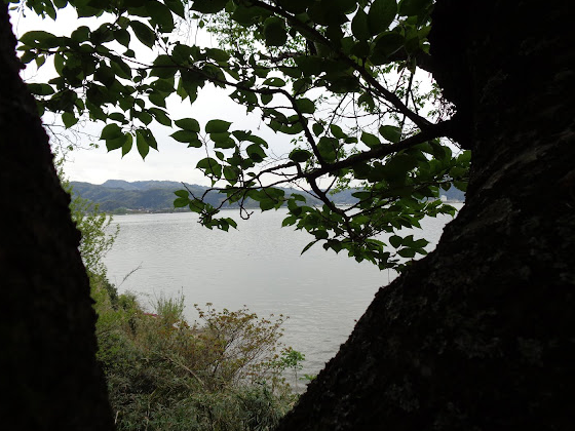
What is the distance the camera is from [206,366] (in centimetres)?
781

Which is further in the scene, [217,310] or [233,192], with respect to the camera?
[217,310]

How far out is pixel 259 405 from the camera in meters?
5.60

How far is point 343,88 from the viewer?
1.19 m

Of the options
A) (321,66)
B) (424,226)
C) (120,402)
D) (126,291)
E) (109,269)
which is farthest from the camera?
(424,226)

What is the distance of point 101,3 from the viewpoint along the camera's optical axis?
3.49 feet

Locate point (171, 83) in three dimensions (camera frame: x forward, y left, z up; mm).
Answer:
(1509, 518, 594)

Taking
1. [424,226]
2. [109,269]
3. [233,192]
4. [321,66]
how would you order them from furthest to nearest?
[424,226], [109,269], [233,192], [321,66]

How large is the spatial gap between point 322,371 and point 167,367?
823 centimetres

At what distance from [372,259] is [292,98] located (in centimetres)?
105

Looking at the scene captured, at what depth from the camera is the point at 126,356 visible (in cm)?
794

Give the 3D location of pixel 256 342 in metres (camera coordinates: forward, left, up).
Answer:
(9.28, 0.84, -3.40)

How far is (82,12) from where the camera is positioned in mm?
1151

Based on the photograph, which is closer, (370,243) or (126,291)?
(370,243)

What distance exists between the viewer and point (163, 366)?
25.5ft

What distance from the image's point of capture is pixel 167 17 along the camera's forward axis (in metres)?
0.96

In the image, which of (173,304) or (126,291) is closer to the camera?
(173,304)

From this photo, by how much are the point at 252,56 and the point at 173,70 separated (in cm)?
47

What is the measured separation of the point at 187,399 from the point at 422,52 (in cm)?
653

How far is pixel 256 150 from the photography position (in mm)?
1597

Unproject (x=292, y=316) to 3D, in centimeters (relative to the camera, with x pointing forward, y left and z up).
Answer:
(1536, -21, -450)

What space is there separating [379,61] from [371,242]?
1.09m

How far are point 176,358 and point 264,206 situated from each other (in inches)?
286
